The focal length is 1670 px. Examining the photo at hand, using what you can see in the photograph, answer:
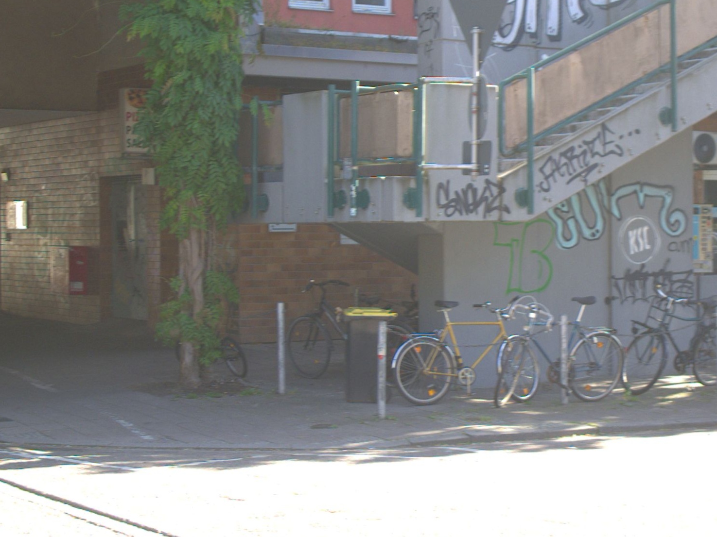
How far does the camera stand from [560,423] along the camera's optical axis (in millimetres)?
15202

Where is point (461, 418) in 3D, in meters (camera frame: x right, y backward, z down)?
(0.96, -15.53, 1.39)

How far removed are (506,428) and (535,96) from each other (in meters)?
3.41

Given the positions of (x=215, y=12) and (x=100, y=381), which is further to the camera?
(x=100, y=381)

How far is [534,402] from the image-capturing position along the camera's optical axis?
16619mm

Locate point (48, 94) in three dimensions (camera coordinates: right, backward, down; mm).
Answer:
(-4594, -24678, -2563)

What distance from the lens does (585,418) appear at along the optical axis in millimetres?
15620

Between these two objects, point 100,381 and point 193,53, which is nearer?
point 193,53

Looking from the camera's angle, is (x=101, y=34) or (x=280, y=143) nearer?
(x=280, y=143)

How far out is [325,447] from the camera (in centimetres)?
1397

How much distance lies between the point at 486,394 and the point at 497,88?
3085 mm

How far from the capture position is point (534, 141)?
53.2ft

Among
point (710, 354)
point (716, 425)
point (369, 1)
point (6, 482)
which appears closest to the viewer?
point (6, 482)

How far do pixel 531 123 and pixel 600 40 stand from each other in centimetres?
124

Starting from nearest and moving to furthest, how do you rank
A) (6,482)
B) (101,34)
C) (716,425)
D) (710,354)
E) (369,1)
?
(6,482) → (716,425) → (710,354) → (101,34) → (369,1)

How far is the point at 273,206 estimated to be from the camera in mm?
17457

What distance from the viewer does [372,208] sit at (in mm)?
15807

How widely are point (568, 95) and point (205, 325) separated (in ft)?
14.3

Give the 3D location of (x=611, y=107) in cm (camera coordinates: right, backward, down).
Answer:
(253, -1665, -161)

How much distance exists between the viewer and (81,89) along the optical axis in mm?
24921

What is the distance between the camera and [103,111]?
25103 mm

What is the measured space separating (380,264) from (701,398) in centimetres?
625

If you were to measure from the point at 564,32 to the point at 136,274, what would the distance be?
30.5 ft
